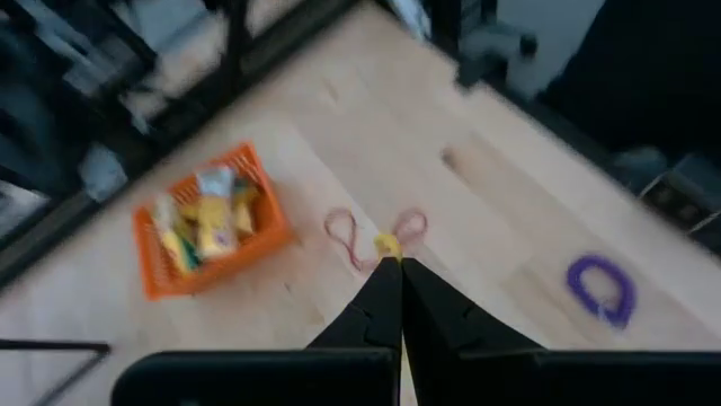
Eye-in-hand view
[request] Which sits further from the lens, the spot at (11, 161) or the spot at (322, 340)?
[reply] the spot at (11, 161)
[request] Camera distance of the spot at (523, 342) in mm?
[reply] 61mm
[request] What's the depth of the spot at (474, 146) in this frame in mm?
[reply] 366mm
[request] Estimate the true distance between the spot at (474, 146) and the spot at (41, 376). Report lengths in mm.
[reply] 541mm
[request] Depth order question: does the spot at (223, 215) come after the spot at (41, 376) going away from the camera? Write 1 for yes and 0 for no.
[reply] 0
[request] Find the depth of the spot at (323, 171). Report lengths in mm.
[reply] 405mm
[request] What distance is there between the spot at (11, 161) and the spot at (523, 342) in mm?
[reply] 316mm
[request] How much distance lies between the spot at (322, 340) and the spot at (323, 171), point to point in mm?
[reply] 351mm
